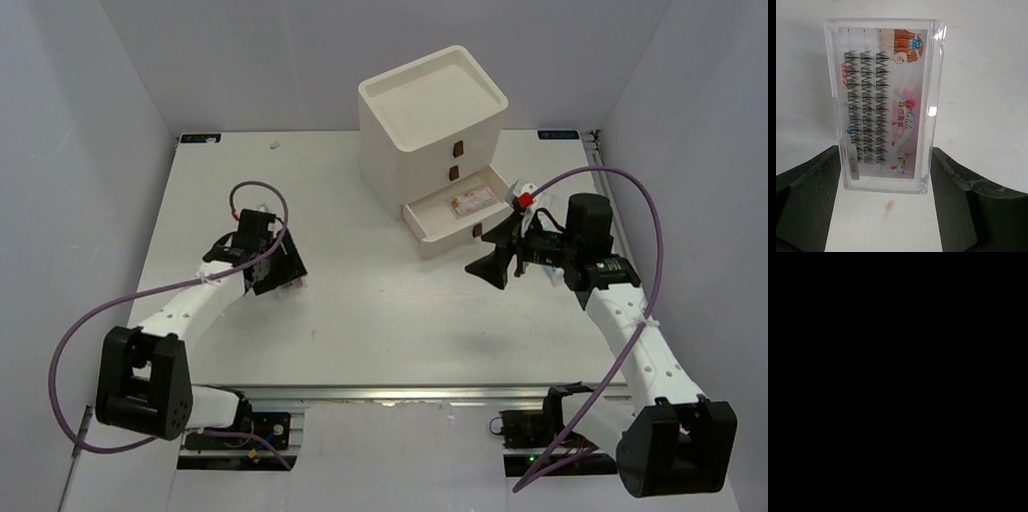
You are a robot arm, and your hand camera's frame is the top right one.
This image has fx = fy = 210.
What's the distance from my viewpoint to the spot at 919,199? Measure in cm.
26.1 centimetres
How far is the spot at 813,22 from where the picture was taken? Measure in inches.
6.2 inches
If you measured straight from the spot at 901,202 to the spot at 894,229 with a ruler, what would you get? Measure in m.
0.044 metres
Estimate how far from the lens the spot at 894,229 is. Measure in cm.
26.5 centimetres
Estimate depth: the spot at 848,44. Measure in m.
0.106 metres
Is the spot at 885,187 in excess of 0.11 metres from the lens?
yes
